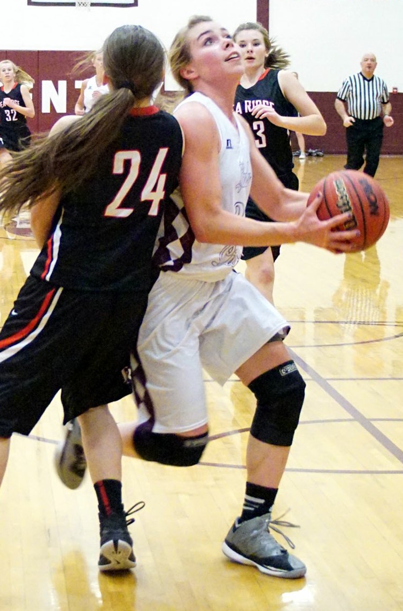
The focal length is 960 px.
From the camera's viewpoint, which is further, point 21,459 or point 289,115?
point 289,115

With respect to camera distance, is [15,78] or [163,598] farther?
[15,78]

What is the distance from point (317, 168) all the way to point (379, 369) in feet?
37.8

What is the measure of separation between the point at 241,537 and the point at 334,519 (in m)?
0.44

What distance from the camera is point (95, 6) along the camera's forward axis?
18.3m

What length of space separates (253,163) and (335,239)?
0.57 m

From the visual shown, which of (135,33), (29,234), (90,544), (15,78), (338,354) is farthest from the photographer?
(15,78)

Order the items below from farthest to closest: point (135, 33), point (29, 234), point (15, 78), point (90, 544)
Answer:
point (15, 78) → point (29, 234) → point (90, 544) → point (135, 33)

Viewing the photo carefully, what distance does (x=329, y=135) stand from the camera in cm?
1931

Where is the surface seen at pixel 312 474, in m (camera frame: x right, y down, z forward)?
(0.42, 0.63, 3.59)

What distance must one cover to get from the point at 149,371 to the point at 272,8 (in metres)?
17.3

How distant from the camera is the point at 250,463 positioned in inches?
114

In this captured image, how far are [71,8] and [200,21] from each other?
16.5m

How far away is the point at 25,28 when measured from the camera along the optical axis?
60.2 ft

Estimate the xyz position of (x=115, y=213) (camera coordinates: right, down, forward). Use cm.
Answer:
(-23, -24, 251)

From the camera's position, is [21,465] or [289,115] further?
[289,115]

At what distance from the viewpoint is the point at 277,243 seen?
8.44 ft

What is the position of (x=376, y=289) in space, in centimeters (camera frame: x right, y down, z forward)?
(131, -12, 720)

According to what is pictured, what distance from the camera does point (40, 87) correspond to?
60.6 ft

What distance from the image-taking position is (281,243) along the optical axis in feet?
8.52

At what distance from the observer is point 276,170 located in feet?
17.7

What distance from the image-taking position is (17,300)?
8.52 ft

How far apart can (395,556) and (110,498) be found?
867 millimetres
